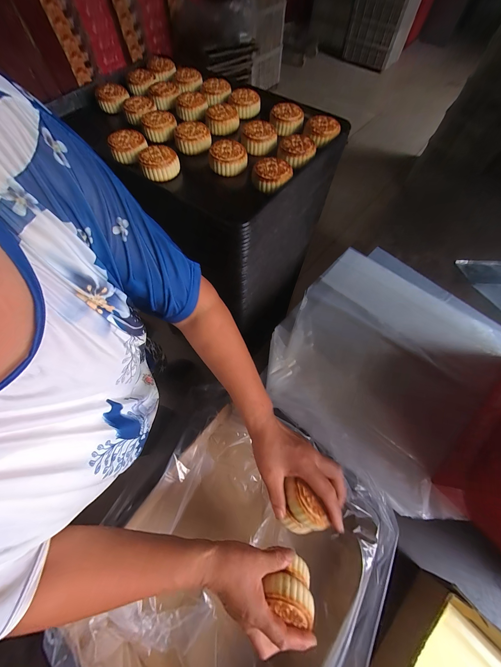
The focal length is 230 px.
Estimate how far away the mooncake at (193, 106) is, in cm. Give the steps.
Edge pixels: (175, 105), (208, 105)
Real span ≈ 7.9 cm
Apparent span = 208 − 175 = 33 px
Depth = focal length × real span ÷ apparent span = 230 × 7.9 ÷ 33 = 55.1 cm
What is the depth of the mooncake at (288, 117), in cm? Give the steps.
Edge pixels: (285, 101), (285, 136)
Real span ≈ 8.0 cm
Apparent span = 136 − 101 = 35 px
Depth = focal length × real span ÷ apparent span = 230 × 8.0 ÷ 35 = 52.6 cm
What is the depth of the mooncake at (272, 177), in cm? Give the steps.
Edge pixels: (251, 175), (292, 175)
Real span ≈ 7.8 cm
Apparent span = 292 − 251 = 41 px
Depth = focal length × real span ÷ apparent span = 230 × 7.8 ÷ 41 = 43.8 cm
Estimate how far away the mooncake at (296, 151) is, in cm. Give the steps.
Edge pixels: (281, 138), (310, 159)
Real span ≈ 7.2 cm
Apparent span = √((310 − 281)² + (159 − 138)²) = 36 px
Depth = focal length × real span ÷ apparent span = 230 × 7.2 ÷ 36 = 46.0 cm
